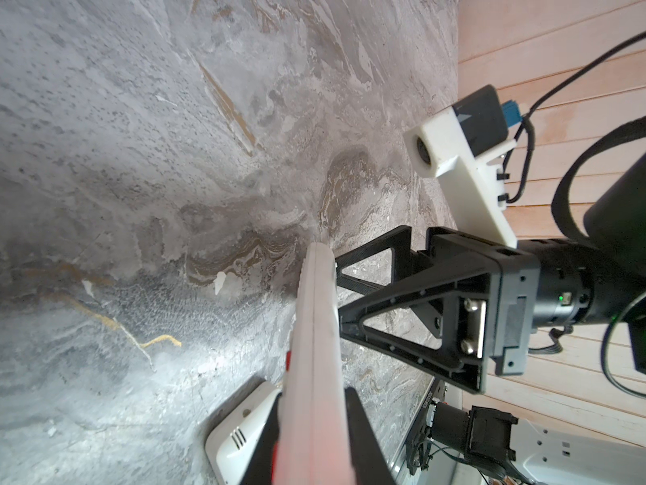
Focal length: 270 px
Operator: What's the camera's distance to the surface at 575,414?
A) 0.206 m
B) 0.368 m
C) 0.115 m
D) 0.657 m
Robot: D
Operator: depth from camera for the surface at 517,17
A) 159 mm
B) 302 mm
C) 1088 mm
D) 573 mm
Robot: D
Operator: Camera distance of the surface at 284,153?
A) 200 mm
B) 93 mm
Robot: A
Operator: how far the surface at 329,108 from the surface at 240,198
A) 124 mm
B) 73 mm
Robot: A
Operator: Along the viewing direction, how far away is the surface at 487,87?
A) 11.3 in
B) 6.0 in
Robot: B
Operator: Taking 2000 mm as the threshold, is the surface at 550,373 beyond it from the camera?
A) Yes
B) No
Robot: B
